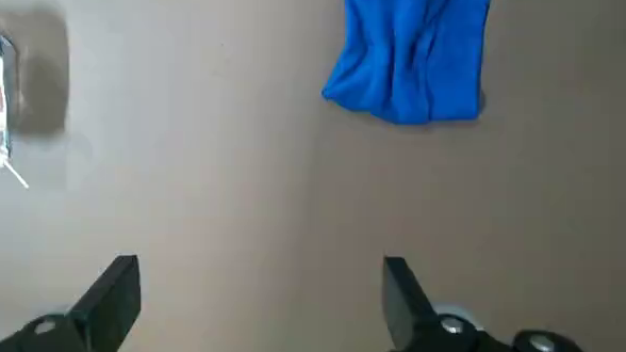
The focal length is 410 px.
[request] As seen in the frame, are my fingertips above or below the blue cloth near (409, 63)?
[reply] Below.
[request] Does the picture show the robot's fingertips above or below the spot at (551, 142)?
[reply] Below.
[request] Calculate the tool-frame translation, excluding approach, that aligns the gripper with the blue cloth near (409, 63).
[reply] Right 5.2 inches, then up 3.0 inches.
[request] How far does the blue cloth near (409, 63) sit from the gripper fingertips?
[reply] 12.4 inches.
